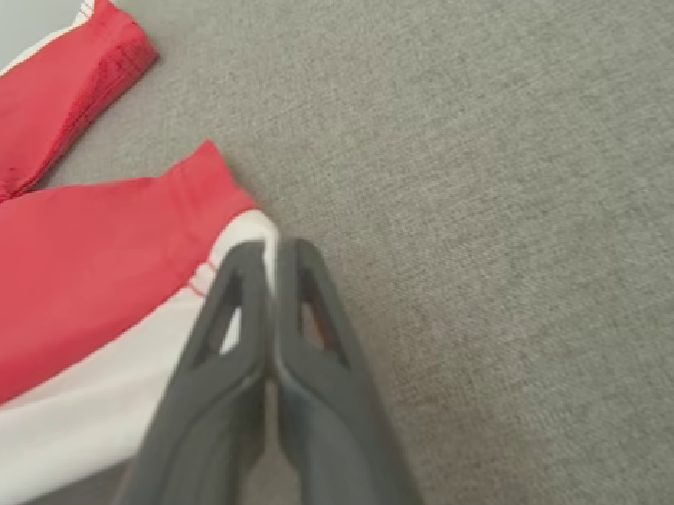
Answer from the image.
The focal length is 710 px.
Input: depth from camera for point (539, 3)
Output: It's about 21.5 cm away.
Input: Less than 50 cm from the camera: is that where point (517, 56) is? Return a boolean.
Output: True
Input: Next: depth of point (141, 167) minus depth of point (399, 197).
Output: Point (141, 167) sits 6.4 cm further back.
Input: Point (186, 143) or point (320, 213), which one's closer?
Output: It's point (320, 213).
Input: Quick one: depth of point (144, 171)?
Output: Somewhere near 25.3 cm.
